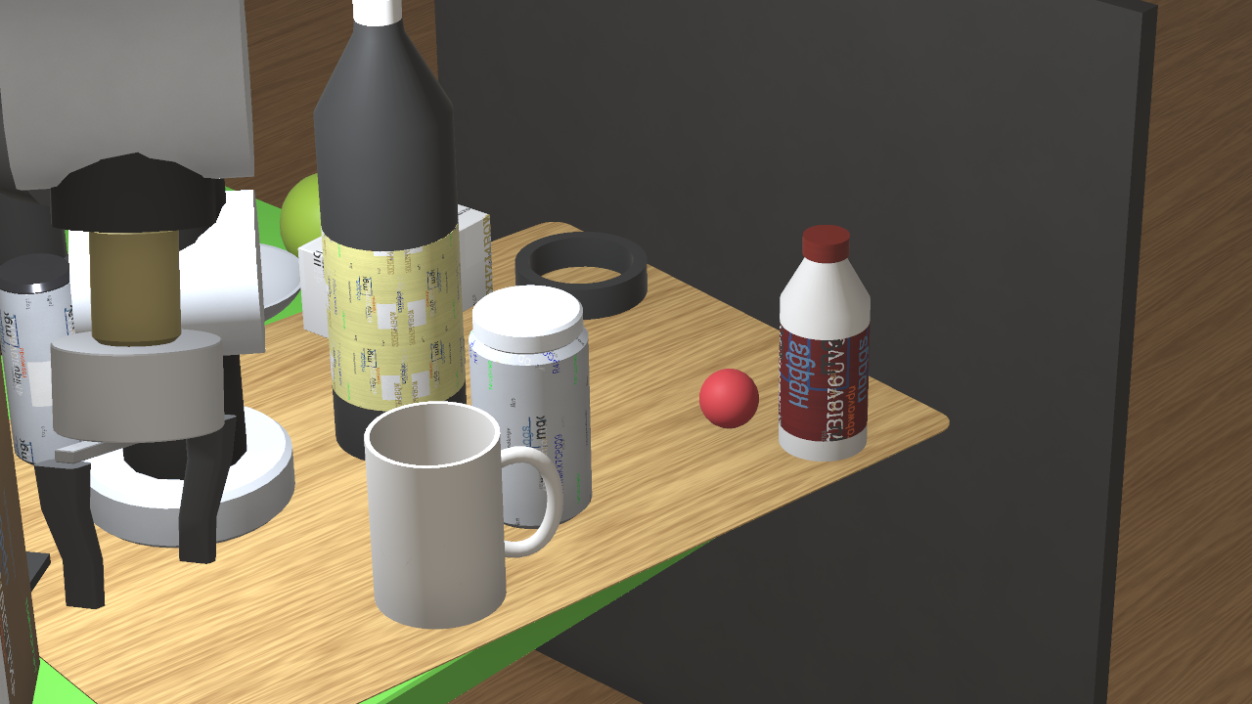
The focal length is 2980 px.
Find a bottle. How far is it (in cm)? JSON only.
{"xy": [388, 227], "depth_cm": 186.4}
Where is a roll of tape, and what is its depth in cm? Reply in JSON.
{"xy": [588, 255], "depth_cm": 219.4}
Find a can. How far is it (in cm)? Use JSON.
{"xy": [27, 347], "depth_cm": 190.2}
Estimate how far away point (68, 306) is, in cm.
190.2
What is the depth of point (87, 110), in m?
1.376
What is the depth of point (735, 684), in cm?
266.1
